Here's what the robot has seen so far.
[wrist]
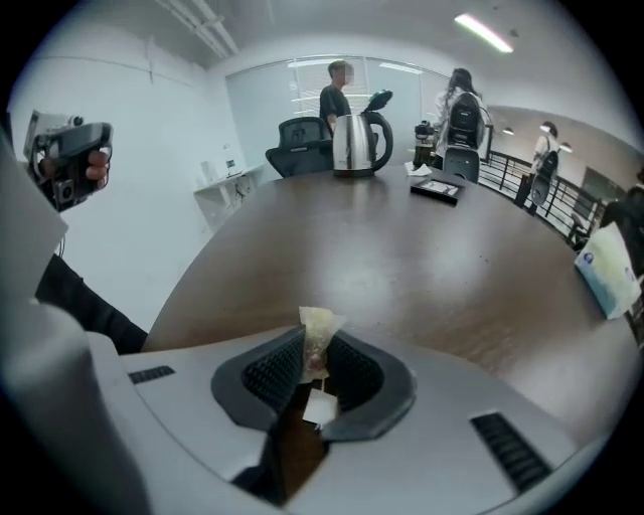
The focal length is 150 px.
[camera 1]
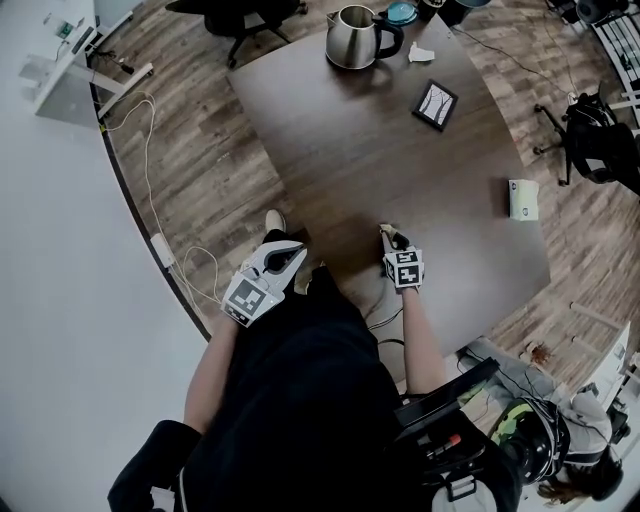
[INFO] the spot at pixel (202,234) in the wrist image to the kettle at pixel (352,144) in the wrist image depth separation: 1.065 m
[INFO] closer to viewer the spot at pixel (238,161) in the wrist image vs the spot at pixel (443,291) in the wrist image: the spot at pixel (443,291) in the wrist image
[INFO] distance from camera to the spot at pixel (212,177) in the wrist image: 1.413 m
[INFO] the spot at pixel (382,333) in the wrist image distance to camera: 0.108 m
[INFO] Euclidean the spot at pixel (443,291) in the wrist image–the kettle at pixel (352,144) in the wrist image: 0.507 m
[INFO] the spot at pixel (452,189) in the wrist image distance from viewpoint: 0.297 m
